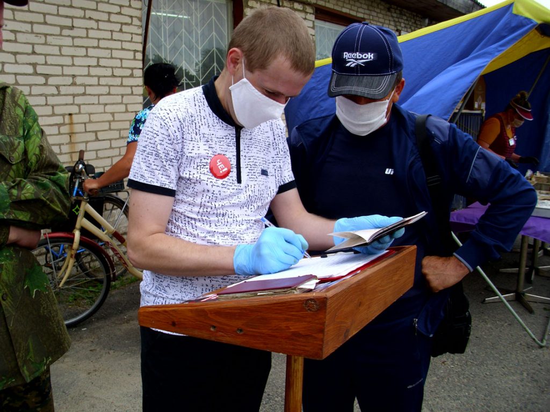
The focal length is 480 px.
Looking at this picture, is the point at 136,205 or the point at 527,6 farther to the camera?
the point at 527,6

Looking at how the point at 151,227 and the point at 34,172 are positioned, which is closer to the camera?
the point at 151,227

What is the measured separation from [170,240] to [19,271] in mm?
600

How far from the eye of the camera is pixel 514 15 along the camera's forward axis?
3.62m

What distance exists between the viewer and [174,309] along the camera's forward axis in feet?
3.44

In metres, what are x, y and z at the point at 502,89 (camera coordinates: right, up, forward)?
(2.76, 1.42, 5.77)

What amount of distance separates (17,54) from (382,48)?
11.8ft

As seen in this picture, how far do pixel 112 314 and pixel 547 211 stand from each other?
3669 millimetres

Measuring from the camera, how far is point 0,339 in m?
1.45

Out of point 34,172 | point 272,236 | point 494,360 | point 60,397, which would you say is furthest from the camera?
point 494,360

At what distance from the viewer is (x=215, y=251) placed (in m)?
1.28

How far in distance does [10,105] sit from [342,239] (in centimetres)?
116

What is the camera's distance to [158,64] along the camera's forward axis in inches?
154

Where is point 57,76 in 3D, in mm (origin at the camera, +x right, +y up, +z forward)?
(-1988, 1179, 4348)

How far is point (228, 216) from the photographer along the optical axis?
4.62 ft

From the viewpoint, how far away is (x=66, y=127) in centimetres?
446

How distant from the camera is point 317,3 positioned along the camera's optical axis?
7.04 metres

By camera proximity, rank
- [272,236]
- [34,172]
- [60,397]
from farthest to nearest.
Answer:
[60,397]
[34,172]
[272,236]

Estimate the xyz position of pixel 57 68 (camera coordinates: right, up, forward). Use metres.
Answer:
(-1.98, 1.26, 4.34)

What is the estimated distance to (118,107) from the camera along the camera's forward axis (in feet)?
15.9

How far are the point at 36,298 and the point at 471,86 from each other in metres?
3.19

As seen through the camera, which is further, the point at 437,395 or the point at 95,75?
the point at 95,75

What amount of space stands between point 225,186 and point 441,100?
235cm
